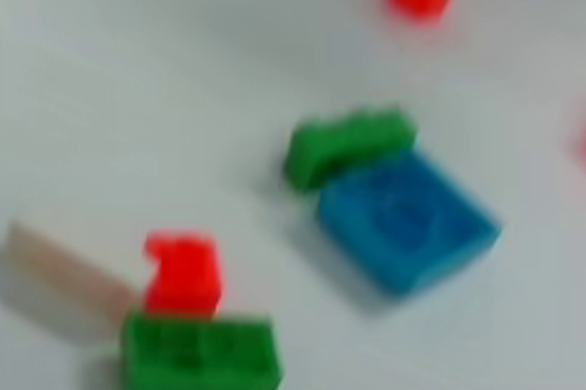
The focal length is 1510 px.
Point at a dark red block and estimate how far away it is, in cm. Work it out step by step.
Position in the image: (187, 286)
Endpoints: (157, 275), (219, 275)
Apparent span = 219 − 157 = 62 px
Physical span ≈ 1.4 cm
Distance = focal length × physical span / apparent span = 1510 × 1.4 / 62 = 34.1 cm
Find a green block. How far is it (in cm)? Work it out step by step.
Position in the image: (180, 361)
Endpoints: (121, 357), (280, 364)
Apparent span = √((280 − 121)² + (364 − 357)²) = 159 px
Physical span ≈ 3.3 cm
Distance = focal length × physical span / apparent span = 1510 × 3.3 / 159 = 31.3 cm
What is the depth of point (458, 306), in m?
0.35
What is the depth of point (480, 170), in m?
0.39
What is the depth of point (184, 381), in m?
0.30
